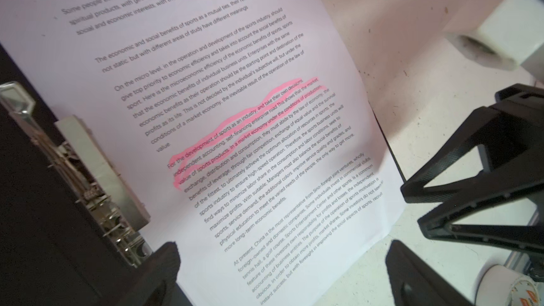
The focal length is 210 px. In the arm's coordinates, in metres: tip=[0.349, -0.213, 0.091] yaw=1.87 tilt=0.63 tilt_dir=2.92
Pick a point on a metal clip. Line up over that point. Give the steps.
Metal clip: pixel (74, 172)
Where the gripper would land: (243, 213)
Gap right in the image ≈ -0.105 m
Gap up in the image ≈ 0.034 m
Image right, in the arm's axes = (cos(yaw), sin(yaw)) = (cos(1.87), sin(1.87)) = (-0.295, 0.956)
Image up, in the arm's axes = (-sin(yaw), cos(yaw)) = (-0.956, -0.295)
Move = gap right * image right + gap up * image up = -0.105 * (-0.295, 0.956) + 0.034 * (-0.956, -0.295) = (-0.002, -0.110) m
New position = tip + move = (0.349, -0.213) + (-0.002, -0.110) = (0.347, -0.323) m
Distance to move = sqrt((-0.002)^2 + (-0.110)^2) = 0.110 m
Lined up before moving (within 0.02 m)? 0.110 >= 0.02, so no
